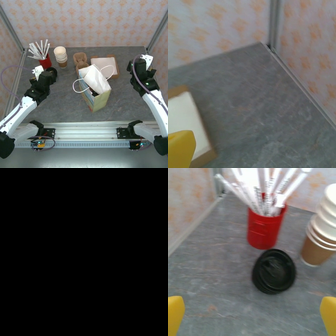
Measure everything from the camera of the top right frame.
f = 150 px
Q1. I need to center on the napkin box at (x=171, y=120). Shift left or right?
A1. left

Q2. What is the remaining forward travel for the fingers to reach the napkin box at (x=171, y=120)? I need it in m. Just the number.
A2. 0.224

